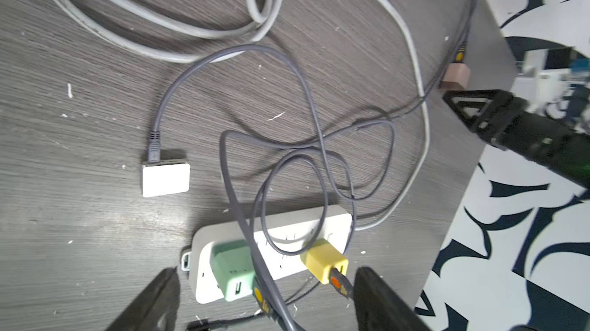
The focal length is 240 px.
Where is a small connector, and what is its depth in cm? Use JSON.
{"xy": [322, 257], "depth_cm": 30.0}
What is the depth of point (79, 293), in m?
0.220
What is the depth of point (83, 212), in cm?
20.4
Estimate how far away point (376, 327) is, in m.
0.078
